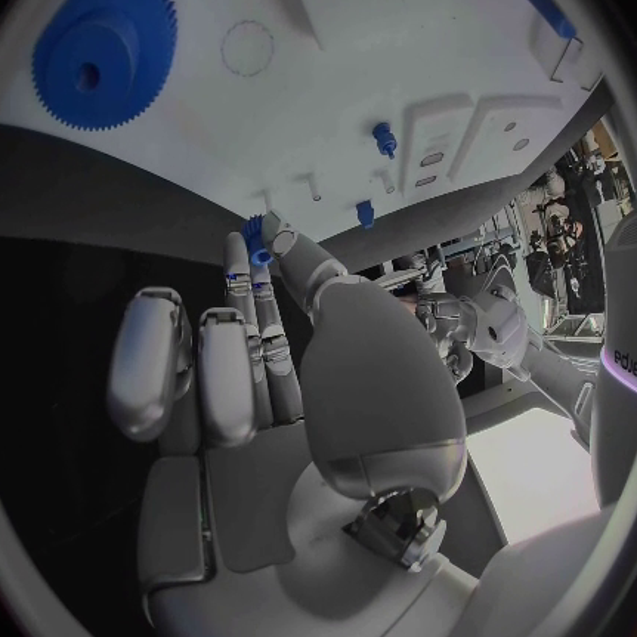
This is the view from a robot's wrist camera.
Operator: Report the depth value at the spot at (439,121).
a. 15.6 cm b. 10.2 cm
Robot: b
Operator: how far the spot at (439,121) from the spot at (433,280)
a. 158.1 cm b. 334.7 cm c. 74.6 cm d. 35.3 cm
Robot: a
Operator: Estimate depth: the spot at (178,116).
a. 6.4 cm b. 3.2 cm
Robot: a
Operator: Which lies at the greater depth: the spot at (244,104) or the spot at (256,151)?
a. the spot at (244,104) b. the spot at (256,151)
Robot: b
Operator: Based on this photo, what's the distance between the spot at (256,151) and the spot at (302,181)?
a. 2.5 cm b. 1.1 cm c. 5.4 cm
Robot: c
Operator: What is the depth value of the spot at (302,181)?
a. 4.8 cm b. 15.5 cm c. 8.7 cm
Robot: b
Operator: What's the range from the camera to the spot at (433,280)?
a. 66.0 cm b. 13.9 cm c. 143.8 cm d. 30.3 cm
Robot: c
